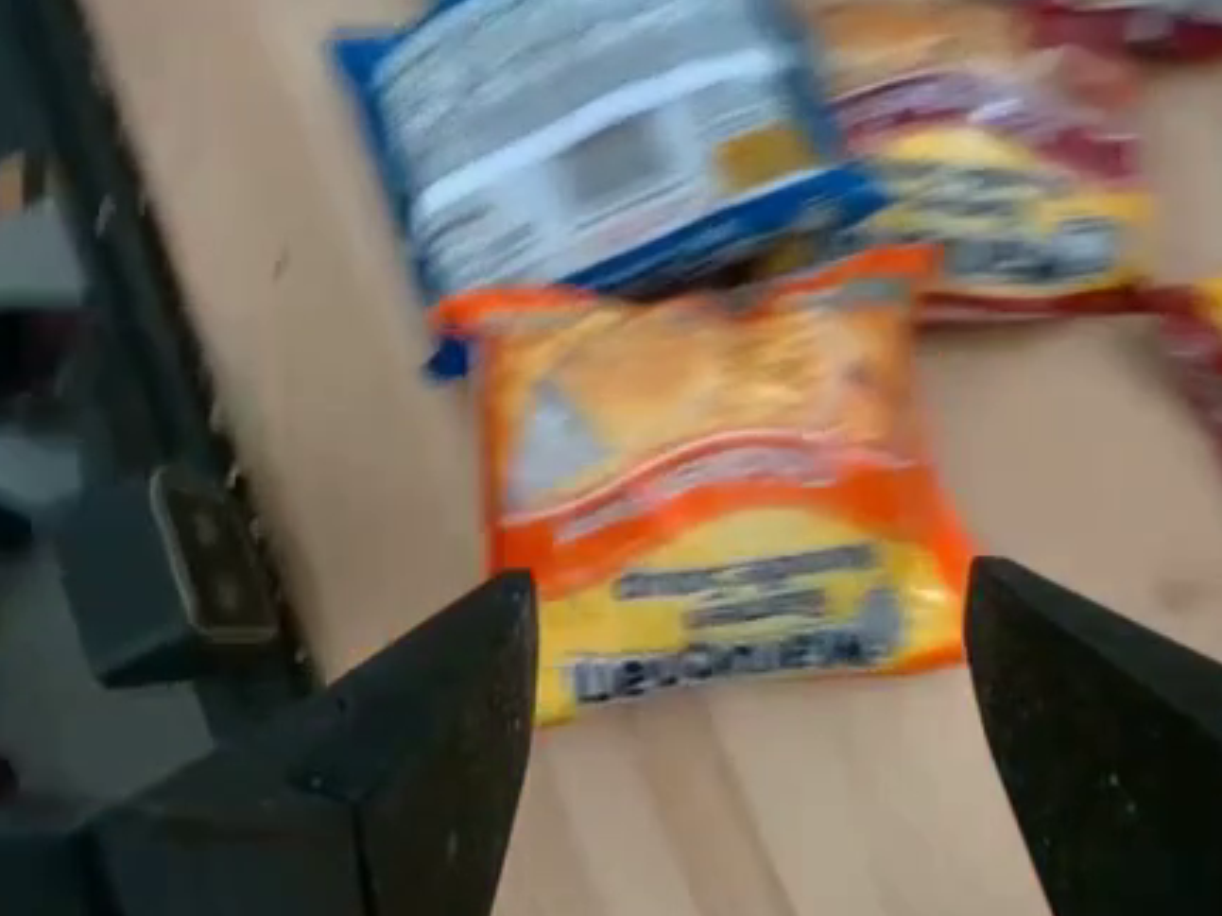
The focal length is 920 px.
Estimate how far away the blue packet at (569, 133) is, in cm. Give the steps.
Real span ≈ 12.6 cm
Edge pixels: (391, 198), (807, 47)
Apparent span = √((807 − 391)² + (198 − 47)²) = 443 px
Distance from the camera = focal length × real span ÷ apparent span = 920 × 12.6 ÷ 443 = 26.2 cm
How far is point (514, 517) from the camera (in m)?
0.233
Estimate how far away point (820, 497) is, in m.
0.228
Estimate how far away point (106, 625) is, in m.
0.203
